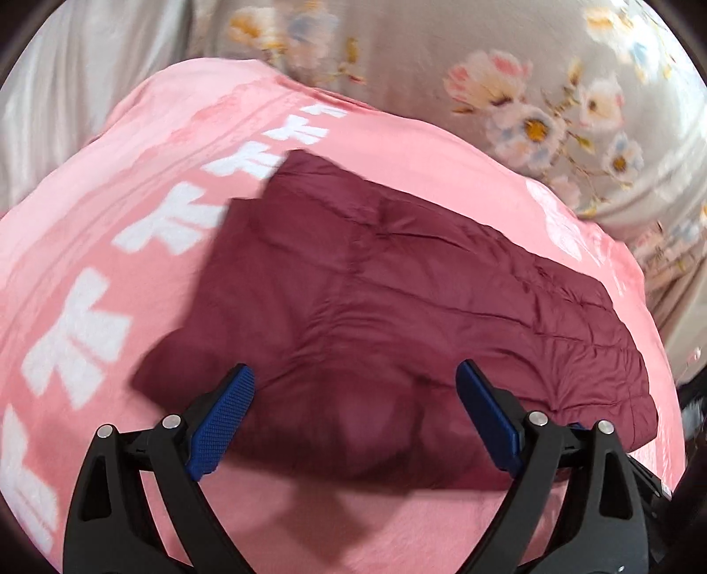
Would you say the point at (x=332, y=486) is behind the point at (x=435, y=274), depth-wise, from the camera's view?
no
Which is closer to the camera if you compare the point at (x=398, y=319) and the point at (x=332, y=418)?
point at (x=332, y=418)
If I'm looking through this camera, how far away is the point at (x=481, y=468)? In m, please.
0.115
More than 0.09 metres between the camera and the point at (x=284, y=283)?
yes
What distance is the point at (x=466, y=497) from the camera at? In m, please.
0.123
